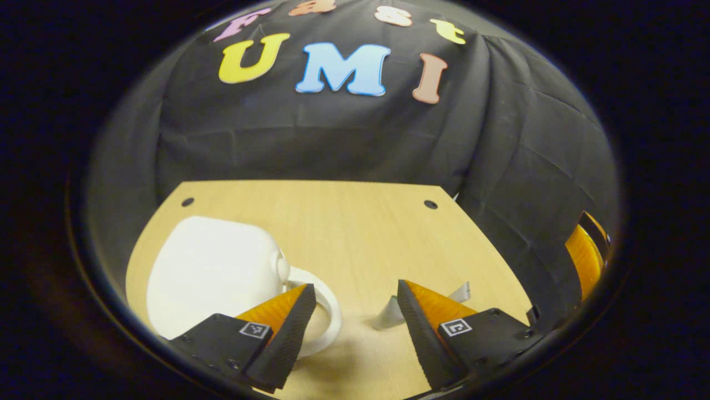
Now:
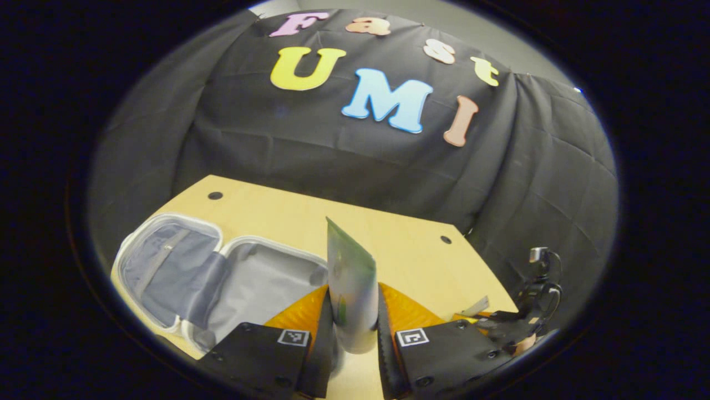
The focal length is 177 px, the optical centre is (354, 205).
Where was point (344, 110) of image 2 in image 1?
[298, 87]
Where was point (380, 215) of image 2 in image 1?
[353, 188]
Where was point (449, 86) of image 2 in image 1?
[409, 46]
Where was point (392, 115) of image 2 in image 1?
[350, 81]
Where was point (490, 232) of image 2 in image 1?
[482, 191]
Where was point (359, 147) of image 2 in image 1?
[321, 121]
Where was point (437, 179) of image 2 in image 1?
[414, 141]
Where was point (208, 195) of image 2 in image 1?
[182, 203]
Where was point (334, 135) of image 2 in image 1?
[293, 114]
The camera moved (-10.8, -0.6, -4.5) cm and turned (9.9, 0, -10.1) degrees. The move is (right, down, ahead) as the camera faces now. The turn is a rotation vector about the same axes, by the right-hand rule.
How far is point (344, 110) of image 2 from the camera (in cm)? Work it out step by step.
Same point in image 1: (298, 87)
Lens distortion: too large to triangulate
Depth by eye ≈ 73.6 cm
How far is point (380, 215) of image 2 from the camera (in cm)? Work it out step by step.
Same point in image 1: (353, 188)
Lens distortion: small
With the camera's turn undone = (353, 188) rotated by (-9.9, 0, 10.1) degrees = (353, 219)
Disparity in x = 353 - 380 = -27 px
Pixels from centre = 353 - 354 = -1 px
Depth = (focal length · move right - pixels from centre · move ahead) / disparity = (177 · (-10.8) - (-1) · (-4.5)) / (-27) = (-1911.6 - 4.5) / (-27) = -1916.1 / (-27) = 71.0 cm
